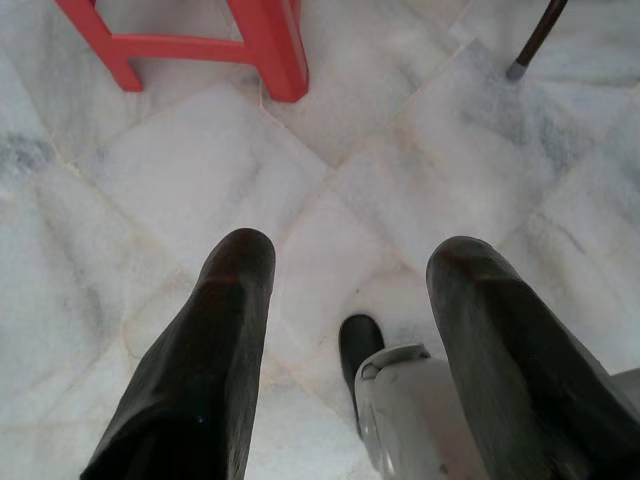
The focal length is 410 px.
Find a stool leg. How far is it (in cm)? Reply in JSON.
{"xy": [267, 24], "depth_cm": 51.5}
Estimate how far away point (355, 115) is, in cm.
68.1
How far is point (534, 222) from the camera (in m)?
0.65
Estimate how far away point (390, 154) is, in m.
0.67
